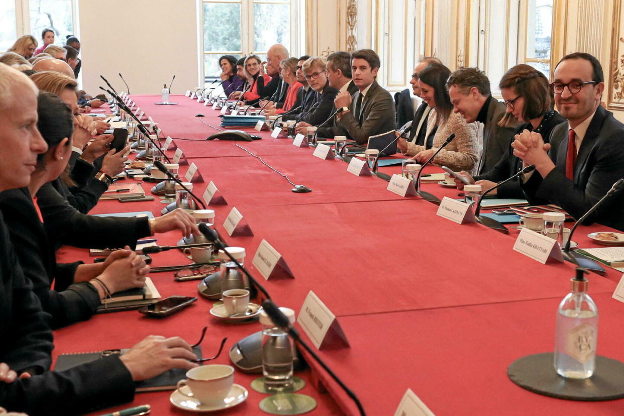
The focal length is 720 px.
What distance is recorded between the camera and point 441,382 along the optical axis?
3.92ft

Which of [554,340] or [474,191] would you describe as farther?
[474,191]

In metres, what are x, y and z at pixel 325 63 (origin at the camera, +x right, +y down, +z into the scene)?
(0.12, -1.29, 6.41)

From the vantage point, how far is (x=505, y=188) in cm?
298

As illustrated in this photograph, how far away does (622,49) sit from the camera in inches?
180

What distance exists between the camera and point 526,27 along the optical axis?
6500 mm

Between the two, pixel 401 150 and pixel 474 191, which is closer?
pixel 474 191

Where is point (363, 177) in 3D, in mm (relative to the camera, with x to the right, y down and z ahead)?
(242, -143, 3385)

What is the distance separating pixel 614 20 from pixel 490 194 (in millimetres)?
2326

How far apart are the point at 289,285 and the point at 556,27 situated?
4.19m

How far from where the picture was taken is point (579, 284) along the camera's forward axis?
113 cm

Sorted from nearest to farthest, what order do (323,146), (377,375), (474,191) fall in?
(377,375)
(474,191)
(323,146)

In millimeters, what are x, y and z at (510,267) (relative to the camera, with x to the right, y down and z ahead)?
(520, 154, 1881)

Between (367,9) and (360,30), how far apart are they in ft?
1.20

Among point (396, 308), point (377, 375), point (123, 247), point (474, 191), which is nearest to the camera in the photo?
point (377, 375)

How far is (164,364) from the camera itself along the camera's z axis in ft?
4.16

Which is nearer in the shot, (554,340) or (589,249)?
(554,340)

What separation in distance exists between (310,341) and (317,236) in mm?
884

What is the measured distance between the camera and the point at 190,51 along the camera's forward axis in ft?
38.8

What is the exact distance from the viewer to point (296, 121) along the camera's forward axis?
17.6ft

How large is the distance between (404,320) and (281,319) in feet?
1.78

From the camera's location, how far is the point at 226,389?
45.8 inches

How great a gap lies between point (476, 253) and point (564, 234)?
1.13ft
